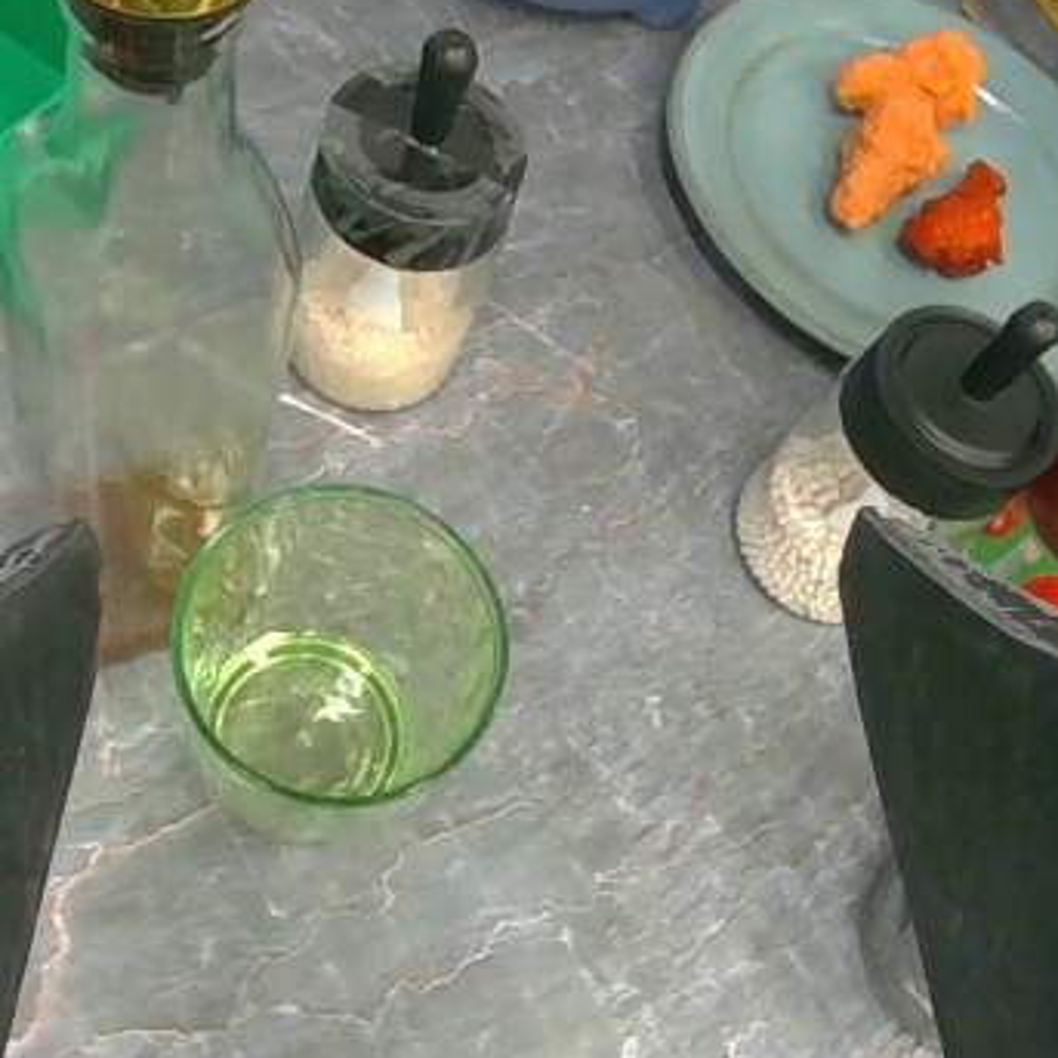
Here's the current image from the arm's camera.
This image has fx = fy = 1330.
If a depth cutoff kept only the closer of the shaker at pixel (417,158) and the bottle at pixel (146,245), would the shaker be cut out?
yes
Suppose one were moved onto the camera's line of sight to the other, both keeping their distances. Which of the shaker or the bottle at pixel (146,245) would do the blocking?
the bottle
